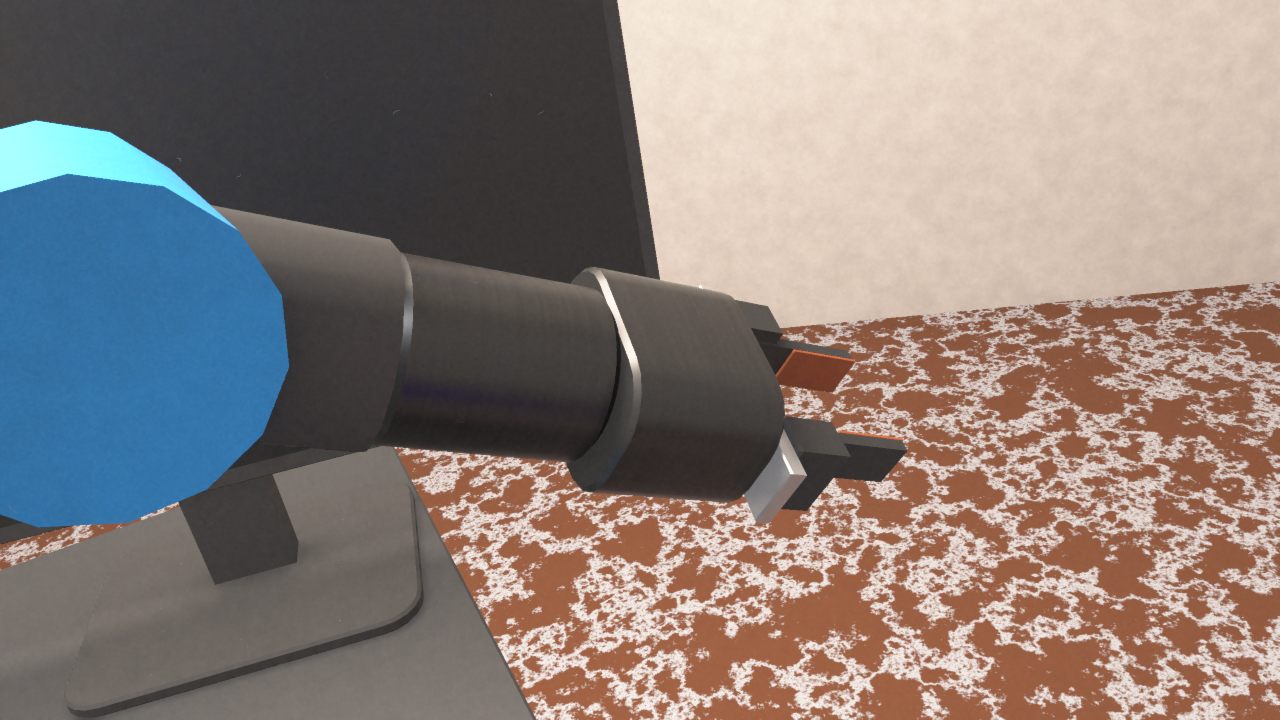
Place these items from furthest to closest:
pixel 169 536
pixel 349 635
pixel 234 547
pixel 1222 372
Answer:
pixel 1222 372 → pixel 169 536 → pixel 234 547 → pixel 349 635

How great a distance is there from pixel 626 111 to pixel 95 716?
0.48m

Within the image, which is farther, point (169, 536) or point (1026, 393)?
point (1026, 393)

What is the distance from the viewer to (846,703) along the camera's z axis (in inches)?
61.48

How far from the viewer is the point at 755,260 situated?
2662 millimetres

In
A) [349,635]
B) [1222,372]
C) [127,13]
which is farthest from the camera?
[1222,372]

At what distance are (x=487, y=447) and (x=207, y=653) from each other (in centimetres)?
43.7

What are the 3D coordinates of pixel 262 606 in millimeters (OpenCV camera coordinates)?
(-246, 161, 646)

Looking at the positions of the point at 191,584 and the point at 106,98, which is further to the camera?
the point at 191,584

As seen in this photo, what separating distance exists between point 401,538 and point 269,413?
0.48 m

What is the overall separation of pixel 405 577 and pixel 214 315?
0.47 meters

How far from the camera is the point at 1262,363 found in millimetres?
2234

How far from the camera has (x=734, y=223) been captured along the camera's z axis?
8.591ft

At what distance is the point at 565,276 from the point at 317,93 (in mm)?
182

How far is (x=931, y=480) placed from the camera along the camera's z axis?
6.681 feet

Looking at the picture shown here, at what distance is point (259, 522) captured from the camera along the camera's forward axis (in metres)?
0.66

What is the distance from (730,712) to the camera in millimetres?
1581

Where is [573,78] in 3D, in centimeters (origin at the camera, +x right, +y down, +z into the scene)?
(-3.9, -16.6, 58.4)

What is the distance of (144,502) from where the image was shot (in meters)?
0.22

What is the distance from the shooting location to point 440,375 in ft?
0.83

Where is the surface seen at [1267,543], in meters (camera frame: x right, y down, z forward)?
(1.097, 0.321, 1.733)

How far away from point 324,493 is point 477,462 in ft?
5.26

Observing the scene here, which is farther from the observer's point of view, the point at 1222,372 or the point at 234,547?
the point at 1222,372
